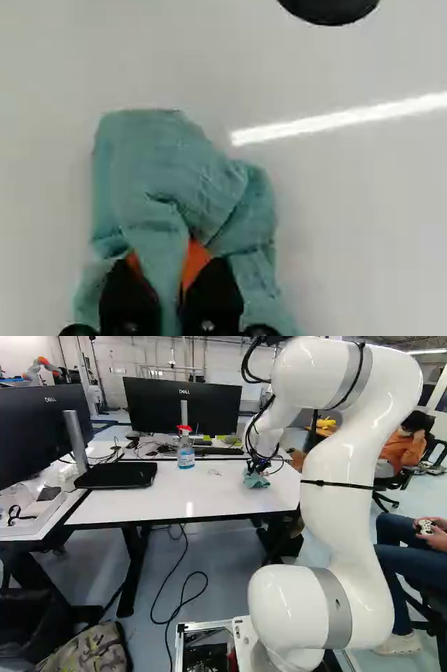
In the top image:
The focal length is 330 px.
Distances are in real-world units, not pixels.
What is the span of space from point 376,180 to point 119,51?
20.8 cm

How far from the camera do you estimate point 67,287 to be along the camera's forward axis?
0.193 metres

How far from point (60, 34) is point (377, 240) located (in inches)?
10.74

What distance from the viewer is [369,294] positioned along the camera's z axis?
22.4 centimetres

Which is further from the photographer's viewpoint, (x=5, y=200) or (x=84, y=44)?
(x=84, y=44)

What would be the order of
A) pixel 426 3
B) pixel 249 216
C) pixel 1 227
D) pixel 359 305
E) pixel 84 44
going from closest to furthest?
pixel 249 216 < pixel 1 227 < pixel 359 305 < pixel 84 44 < pixel 426 3

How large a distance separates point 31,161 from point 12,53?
0.292 feet

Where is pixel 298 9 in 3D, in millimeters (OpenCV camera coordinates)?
(57, -124, 284)

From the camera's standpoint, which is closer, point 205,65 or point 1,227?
point 1,227

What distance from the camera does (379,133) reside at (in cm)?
26.1

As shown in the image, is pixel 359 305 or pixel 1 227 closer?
pixel 1 227

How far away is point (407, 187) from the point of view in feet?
0.824

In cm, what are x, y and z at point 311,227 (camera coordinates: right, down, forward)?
(5.7, 4.1, 23.2)

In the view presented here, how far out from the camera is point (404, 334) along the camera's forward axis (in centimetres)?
21.9

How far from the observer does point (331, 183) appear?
0.800 ft

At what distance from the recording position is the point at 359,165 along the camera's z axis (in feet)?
0.824

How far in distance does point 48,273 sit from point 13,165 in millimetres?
80

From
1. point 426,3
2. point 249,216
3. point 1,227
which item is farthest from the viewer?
point 426,3

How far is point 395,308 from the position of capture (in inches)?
8.80

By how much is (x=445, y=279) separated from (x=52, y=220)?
26.1 centimetres

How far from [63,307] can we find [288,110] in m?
0.205

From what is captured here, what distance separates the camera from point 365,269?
22.8cm

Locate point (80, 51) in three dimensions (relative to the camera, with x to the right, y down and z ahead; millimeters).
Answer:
(-109, -89, 246)
